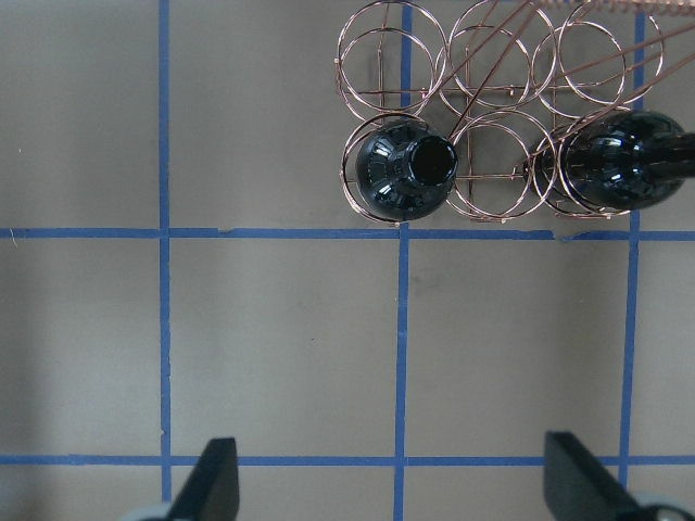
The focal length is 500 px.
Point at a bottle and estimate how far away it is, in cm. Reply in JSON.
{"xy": [406, 163], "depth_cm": 26.1}
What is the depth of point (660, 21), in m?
0.502
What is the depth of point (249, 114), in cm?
50.2
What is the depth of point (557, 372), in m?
0.523
